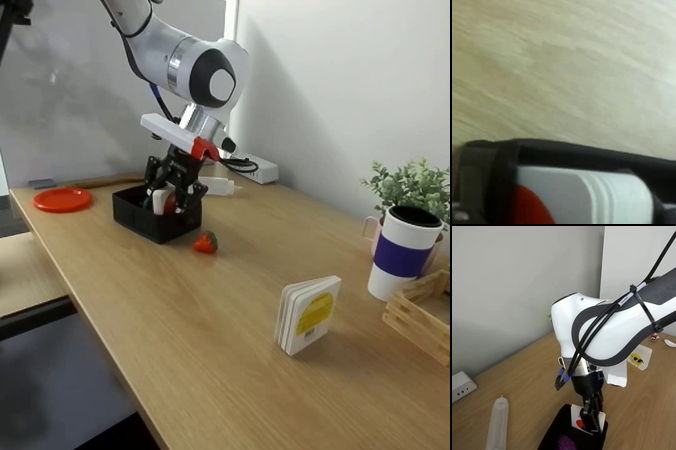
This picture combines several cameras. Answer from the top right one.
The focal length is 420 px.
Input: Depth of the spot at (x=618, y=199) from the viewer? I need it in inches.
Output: 5 inches.
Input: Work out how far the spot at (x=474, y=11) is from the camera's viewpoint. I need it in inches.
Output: 9 inches.
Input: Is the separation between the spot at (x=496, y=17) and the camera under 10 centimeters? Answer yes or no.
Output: No.
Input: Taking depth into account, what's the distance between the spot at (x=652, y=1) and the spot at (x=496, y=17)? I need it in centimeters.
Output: 10 centimeters.
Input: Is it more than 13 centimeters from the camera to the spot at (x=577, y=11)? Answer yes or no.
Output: Yes.
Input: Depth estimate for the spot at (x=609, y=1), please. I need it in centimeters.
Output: 26 centimeters.
